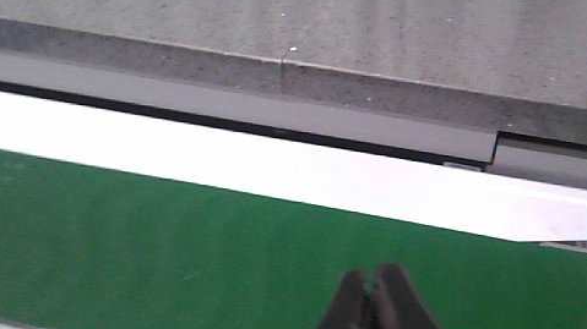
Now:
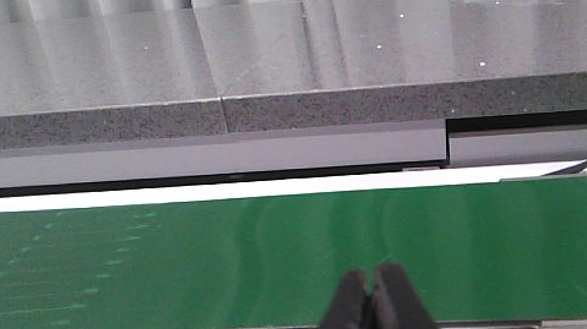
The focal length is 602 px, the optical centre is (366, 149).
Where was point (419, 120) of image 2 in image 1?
[473, 126]
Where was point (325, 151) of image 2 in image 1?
[373, 129]
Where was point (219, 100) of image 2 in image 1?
[280, 63]
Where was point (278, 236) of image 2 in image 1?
[319, 261]
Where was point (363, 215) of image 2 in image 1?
[402, 255]
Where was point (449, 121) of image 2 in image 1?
[502, 133]
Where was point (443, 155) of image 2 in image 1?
[487, 159]
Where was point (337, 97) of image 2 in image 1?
[397, 86]
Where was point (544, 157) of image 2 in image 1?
out of view
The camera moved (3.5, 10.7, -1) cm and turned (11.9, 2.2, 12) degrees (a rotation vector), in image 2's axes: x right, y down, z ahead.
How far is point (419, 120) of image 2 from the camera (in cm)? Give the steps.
In image 1: (473, 126)
Lens distortion: small
With the camera's turn undone = (473, 126) rotated by (-11.9, -2.2, -12) degrees = (456, 231)
Disparity in y = 231 - 120 = 111 px
Pixels from centre = 231 - 149 = 82 px
Depth = (focal length * move down - pixels from centre * move ahead) / disparity = (602 * 10.7 - 82 * (-1)) / 111 = (6441.4 - (-82)) / 111 = 6523.4 / 111 = 58.8 cm
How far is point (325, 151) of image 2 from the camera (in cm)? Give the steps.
In image 1: (373, 129)
Lens distortion: small
With the camera's turn undone = (373, 129) rotated by (-11.9, -2.2, -12) degrees = (359, 256)
Disparity in y = 256 - 151 = 105 px
Pixels from centre = 256 - 149 = 107 px
Depth = (focal length * move down - pixels from centre * move ahead) / disparity = (602 * 10.7 - 107 * (-1)) / 105 = (6441.4 - (-107)) / 105 = 6548.4 / 105 = 62.4 cm
